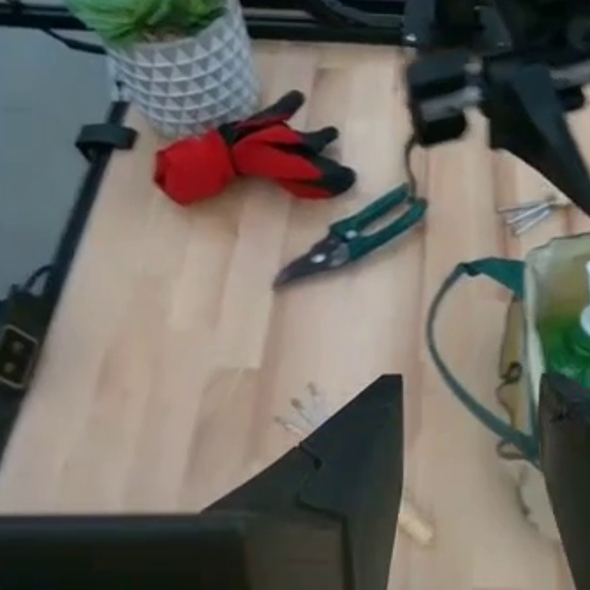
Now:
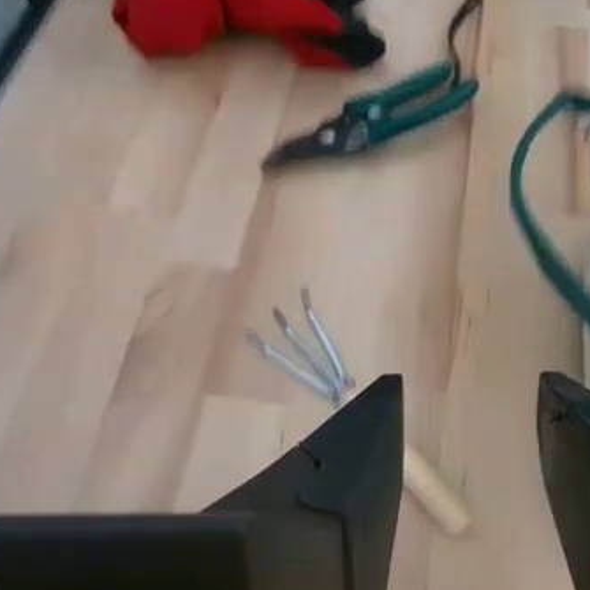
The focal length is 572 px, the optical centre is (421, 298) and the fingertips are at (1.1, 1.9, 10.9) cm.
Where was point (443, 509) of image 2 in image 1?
[415, 528]
